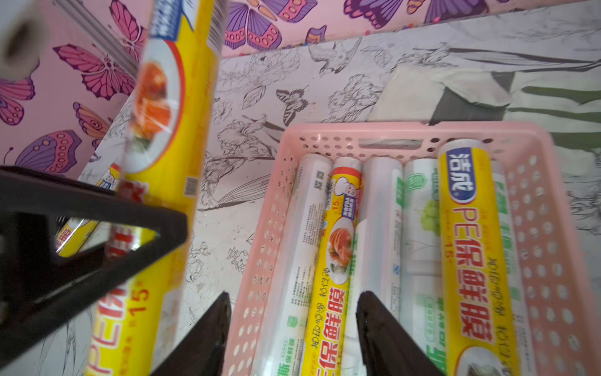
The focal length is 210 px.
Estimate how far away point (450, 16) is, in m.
0.395
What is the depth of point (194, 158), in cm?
11.8
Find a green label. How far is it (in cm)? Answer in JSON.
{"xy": [416, 180], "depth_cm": 23.6}
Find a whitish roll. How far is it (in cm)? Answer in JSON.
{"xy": [280, 343], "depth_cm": 20.8}
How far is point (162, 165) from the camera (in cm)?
10.6
